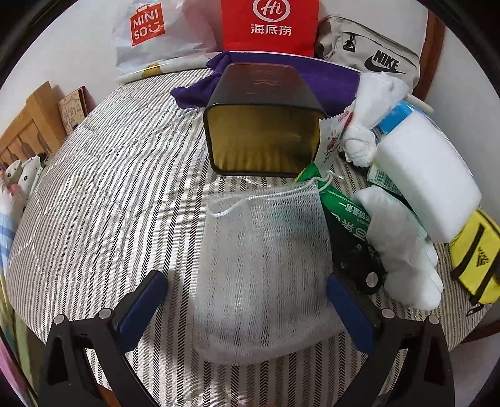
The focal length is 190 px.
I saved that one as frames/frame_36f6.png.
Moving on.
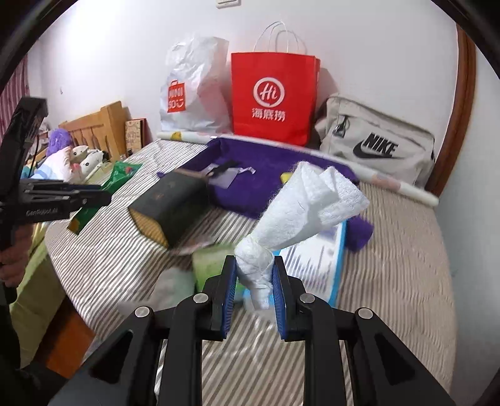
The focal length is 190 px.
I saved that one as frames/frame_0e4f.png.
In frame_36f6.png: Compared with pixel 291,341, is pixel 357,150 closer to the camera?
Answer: no
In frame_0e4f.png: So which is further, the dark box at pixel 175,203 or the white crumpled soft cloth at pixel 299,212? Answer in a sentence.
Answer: The dark box lies farther out.
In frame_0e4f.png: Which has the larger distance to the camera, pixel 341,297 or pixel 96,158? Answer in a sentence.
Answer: Pixel 96,158 is further away.
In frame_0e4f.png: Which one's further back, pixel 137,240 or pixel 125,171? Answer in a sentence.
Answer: That's pixel 137,240.
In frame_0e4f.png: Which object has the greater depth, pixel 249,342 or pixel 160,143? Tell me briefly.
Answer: Pixel 160,143, by depth.
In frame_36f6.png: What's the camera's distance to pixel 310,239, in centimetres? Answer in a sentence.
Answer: I'd estimate 12.4 centimeters.
